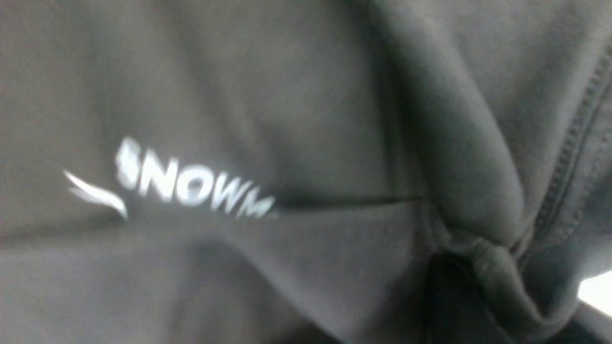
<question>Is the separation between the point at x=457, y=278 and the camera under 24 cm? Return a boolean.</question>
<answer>True</answer>
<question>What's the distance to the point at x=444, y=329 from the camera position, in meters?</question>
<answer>0.086 m.</answer>
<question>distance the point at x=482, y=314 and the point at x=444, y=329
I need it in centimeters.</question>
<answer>0.9 cm.</answer>
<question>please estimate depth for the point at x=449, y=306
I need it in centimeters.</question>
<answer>9.1 cm.</answer>
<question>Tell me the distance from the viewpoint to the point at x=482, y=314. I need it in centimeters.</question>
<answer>8.7 cm.</answer>
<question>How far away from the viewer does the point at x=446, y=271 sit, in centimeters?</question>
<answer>10.2 cm.</answer>
